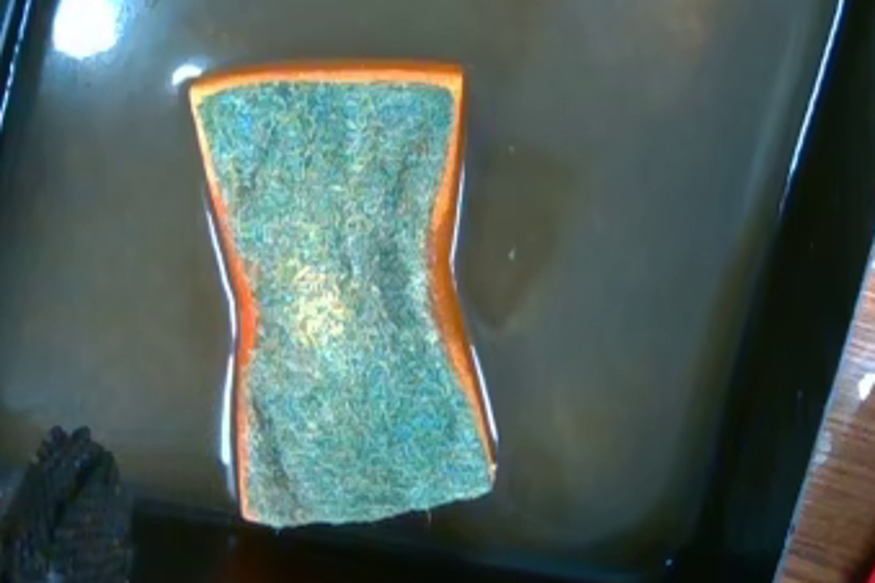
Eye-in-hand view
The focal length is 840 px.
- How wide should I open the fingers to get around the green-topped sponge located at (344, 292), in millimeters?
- 47mm
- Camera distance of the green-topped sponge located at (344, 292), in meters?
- 0.170m
